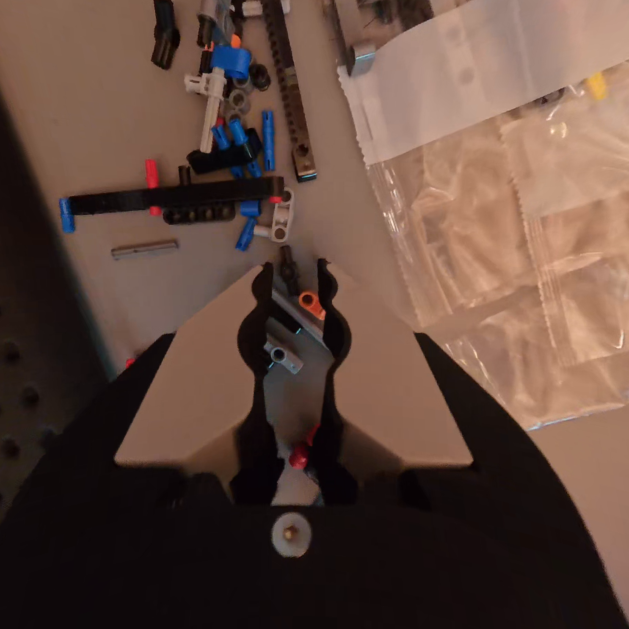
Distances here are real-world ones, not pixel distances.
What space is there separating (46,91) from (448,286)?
204mm

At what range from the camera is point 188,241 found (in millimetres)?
157

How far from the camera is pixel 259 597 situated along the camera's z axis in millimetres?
45

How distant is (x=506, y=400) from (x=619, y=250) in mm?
76

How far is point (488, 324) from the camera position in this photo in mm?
155

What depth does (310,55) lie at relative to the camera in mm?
137

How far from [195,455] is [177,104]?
15.0cm

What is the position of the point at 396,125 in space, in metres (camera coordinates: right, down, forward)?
(0.033, -0.078, 0.138)

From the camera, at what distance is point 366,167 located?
14.5cm

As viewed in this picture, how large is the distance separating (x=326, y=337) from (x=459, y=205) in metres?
0.085

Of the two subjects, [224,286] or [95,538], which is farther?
[224,286]

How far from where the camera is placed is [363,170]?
0.146 meters

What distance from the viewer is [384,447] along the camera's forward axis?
67 millimetres

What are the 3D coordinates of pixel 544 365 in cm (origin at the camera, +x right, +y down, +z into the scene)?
(10.0, 2.2, 15.7)

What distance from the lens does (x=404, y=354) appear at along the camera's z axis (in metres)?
0.089

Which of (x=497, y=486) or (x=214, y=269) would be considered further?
(x=214, y=269)

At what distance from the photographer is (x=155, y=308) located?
0.537ft

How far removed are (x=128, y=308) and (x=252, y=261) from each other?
0.222 feet

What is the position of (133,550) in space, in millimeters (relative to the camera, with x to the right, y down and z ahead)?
(-25, 33, 48)

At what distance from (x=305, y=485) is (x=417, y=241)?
13.1 cm
